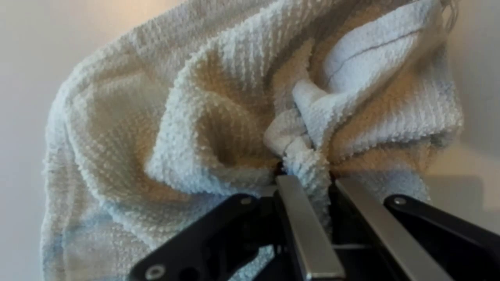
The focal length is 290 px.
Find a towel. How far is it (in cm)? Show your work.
Pixel: (243, 85)
Edge pixels: (45, 167), (448, 68)
Apparent span = sqrt((448 - 45)^2 + (167 - 68)^2) = 415 px
Actual span: about 21.2 cm
Depth = focal length * actual span / apparent span = 290 * 21.2 / 415 = 14.8 cm
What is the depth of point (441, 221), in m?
0.093
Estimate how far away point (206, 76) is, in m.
0.135
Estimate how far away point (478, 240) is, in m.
0.085
